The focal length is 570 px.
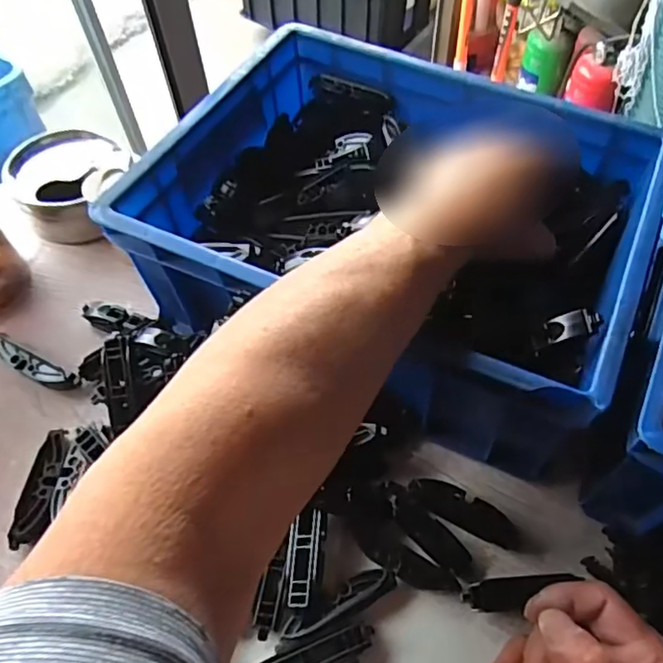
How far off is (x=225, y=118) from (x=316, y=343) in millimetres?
287

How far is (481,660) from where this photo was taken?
32.6cm

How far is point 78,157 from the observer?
551 millimetres

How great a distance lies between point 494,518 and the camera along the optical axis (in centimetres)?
36.8

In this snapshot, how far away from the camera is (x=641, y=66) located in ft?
4.100

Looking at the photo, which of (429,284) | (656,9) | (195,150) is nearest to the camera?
(429,284)

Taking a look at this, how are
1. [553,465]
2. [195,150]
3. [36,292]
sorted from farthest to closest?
[36,292], [195,150], [553,465]

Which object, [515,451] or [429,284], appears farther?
[515,451]

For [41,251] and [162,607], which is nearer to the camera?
[162,607]

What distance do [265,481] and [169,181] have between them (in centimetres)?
28.0

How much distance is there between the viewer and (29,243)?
0.543m

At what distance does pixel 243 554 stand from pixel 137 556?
43mm

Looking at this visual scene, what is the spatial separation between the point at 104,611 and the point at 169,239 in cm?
24.4

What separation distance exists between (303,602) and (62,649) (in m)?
0.203

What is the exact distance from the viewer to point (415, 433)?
0.403 metres

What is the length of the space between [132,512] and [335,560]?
22.3cm

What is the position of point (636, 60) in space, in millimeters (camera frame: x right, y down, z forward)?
(694, -612, 1259)

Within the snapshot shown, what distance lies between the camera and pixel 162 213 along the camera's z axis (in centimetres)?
43.1

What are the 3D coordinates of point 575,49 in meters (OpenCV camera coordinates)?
(0.627, -0.718, 1.435)

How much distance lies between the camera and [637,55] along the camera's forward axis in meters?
1.252

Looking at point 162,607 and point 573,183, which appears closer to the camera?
point 162,607

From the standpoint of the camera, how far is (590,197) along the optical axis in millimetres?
455

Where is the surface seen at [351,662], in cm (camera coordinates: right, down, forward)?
(1.3, 20.2, 33.4)
